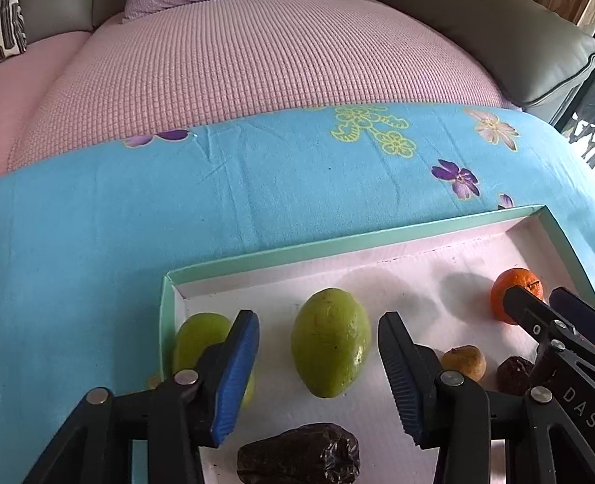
the pink-covered grey sofa at (x=234, y=45) distance from lens ... 32.7 cm
distance from the small brown fruit at (x=466, y=363) to the green mango at (x=331, y=343) ... 7.6 cm
the green mango at (x=331, y=343) distance from lens ... 13.1 cm
straight-line distance the blue flowered cloth at (x=82, y=208) to the shallow tray at (x=351, y=246) ... 19.4 cm
depth order the small brown fruit at (x=466, y=363) vs the point at (x=408, y=64) - farther ... the point at (x=408, y=64)
estimated 3D distance, the point at (x=102, y=63) to the pink-covered grey sofa at (x=234, y=45) ... 18.7 cm
front-most of the point at (x=327, y=352), the blue flowered cloth at (x=82, y=208) ... the point at (x=327, y=352)
the shallow tray at (x=351, y=246) distance from viewpoint ... 17.3 cm
